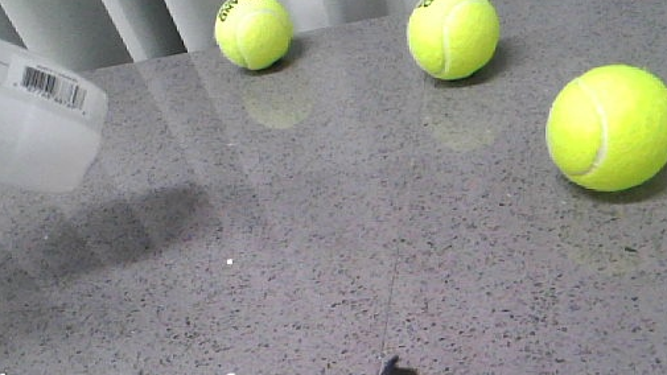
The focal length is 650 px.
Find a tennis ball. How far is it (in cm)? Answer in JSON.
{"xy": [613, 120], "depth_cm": 32.7}
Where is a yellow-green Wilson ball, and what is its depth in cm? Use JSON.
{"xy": [252, 28], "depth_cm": 56.2}
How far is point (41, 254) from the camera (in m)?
0.455
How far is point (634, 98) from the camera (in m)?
0.328
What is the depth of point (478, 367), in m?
0.297
